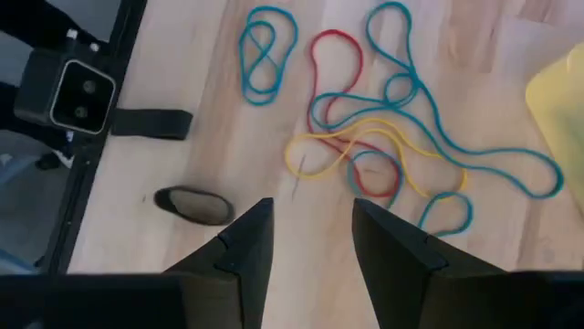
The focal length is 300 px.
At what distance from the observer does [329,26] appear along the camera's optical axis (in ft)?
0.75

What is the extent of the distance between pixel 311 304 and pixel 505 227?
0.15m

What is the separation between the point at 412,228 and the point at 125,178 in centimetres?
21.6

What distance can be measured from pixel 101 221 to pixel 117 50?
0.13m

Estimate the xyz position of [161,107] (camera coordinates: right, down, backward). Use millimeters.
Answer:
(-100, -43, -229)

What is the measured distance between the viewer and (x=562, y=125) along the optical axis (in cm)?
19.5

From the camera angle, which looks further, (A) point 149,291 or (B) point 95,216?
(B) point 95,216

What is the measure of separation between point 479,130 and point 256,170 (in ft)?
0.55

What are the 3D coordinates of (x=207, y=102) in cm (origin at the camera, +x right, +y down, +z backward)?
(-6.4, -4.6, -22.8)

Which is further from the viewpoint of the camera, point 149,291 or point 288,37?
point 288,37

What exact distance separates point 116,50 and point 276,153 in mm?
151

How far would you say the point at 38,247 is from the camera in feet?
0.76

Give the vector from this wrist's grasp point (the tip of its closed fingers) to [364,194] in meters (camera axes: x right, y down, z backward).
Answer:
(0.043, 0.004, -0.108)

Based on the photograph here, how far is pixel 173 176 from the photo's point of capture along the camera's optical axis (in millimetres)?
224

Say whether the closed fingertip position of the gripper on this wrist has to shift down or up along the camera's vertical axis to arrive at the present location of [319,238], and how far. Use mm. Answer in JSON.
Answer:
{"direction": "down", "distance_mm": 37}

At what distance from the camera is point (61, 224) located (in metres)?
0.22

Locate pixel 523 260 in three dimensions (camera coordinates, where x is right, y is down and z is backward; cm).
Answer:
(16.5, 6.9, -20.9)

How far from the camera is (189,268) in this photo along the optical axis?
59mm

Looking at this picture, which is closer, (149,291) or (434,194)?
(149,291)

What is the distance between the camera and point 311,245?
0.709ft

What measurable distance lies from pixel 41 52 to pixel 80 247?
138mm

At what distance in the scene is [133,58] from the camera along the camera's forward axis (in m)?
0.23

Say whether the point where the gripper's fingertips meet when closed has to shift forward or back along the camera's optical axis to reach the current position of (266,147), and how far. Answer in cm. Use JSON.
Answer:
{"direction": "forward", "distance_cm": 11.4}

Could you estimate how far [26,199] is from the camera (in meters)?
0.23

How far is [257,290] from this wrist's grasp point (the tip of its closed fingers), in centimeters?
4.1
